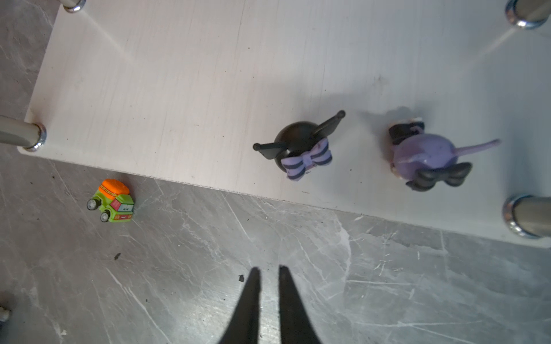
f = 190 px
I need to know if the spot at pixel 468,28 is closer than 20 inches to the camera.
yes
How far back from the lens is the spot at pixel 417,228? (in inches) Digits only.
8.2
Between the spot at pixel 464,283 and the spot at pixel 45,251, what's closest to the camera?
spot at pixel 464,283
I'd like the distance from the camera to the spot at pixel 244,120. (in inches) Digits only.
7.1
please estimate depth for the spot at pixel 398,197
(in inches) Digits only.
6.1
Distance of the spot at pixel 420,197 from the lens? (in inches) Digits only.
6.0
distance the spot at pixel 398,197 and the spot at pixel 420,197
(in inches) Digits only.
0.6
